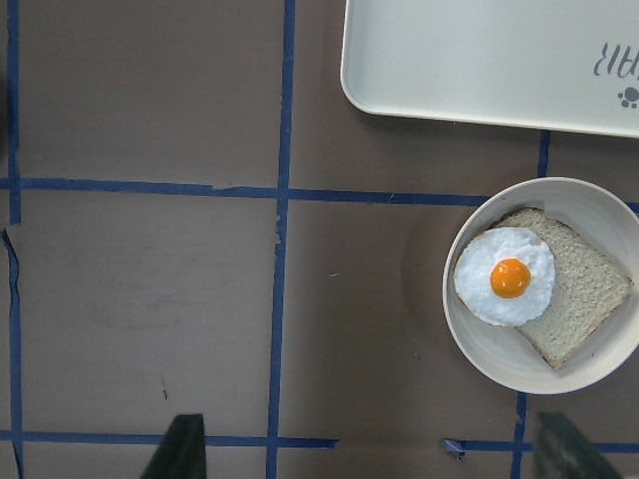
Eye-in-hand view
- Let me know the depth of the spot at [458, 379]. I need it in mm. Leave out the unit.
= 522
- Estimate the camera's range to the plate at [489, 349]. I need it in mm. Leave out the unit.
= 508
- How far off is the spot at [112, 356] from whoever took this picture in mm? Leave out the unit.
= 511
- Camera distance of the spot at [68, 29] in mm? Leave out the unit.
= 476
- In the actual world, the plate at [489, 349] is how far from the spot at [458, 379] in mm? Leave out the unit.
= 43
